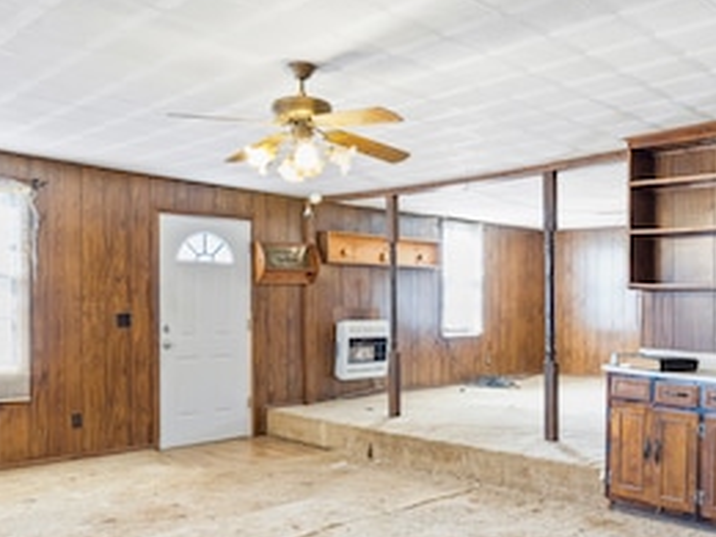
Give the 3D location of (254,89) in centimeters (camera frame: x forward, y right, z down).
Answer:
(421, -55, -96)

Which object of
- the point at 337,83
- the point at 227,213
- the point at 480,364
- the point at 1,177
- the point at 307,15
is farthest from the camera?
the point at 480,364

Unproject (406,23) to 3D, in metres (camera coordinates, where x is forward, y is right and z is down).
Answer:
(3.24, 0.22, -1.02)

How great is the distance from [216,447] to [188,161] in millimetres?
2622

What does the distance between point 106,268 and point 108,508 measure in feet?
7.75

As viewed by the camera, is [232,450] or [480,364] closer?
[232,450]

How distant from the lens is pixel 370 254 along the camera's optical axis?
8534 mm

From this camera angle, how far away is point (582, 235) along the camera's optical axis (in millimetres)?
10523

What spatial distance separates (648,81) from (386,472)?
137 inches

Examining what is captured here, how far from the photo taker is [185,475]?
5716 mm

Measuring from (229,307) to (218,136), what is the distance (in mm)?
2431

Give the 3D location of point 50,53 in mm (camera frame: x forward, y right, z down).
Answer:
(3738, -1460, -1008)

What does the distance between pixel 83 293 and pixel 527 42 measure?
4.41 m

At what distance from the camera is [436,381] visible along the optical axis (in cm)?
946

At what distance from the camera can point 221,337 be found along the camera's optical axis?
23.7ft

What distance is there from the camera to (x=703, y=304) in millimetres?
4930

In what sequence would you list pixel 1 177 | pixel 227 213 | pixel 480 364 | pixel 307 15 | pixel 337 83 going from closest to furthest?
1. pixel 307 15
2. pixel 337 83
3. pixel 1 177
4. pixel 227 213
5. pixel 480 364

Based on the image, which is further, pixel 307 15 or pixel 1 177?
pixel 1 177

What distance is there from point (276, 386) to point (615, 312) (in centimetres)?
513

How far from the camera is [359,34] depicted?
337cm

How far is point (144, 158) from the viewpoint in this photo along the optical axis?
20.0 feet

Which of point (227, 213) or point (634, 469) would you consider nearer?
point (634, 469)

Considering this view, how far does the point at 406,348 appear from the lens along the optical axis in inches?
359
